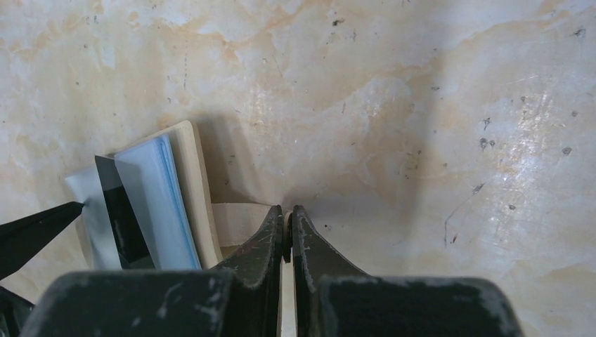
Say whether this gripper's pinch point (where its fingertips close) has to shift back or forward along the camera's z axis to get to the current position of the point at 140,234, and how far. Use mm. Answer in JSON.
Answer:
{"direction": "forward", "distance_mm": 32}

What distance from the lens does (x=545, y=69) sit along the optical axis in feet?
0.326

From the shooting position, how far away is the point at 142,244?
18.2 centimetres

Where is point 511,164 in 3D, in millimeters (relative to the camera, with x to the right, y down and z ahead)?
(78, -2, 110)

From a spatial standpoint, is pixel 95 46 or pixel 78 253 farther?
pixel 78 253

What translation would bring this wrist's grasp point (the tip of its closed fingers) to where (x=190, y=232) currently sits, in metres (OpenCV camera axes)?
(-0.052, 0.011, 0.008)

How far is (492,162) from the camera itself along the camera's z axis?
4.42 inches

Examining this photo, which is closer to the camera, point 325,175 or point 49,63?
point 325,175

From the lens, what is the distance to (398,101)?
0.120 m

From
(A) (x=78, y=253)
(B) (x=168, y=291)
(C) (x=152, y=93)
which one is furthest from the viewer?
(A) (x=78, y=253)

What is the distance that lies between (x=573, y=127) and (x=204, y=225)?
157mm

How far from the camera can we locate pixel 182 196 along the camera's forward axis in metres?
0.156

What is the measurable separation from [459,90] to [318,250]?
0.078m

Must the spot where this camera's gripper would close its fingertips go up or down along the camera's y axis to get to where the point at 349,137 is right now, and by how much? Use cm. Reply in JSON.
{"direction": "up", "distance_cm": 3.5}

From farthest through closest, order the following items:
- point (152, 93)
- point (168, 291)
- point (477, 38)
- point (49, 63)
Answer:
point (49, 63) → point (152, 93) → point (477, 38) → point (168, 291)

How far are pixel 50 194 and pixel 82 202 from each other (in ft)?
0.163

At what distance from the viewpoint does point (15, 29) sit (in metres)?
0.206

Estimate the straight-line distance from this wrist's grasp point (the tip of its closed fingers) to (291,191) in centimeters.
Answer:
1.0

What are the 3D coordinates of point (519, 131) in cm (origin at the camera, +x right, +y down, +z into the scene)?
(7.8, -1.4, 10.7)

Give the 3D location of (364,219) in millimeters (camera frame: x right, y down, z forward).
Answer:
(30, 22, 139)

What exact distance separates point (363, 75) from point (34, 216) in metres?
0.217

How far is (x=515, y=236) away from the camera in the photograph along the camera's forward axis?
115 mm

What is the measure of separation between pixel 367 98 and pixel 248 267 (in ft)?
0.272

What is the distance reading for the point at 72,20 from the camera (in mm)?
182

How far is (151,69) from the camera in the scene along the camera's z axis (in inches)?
6.57

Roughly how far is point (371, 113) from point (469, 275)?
79mm

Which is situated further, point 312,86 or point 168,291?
point 312,86
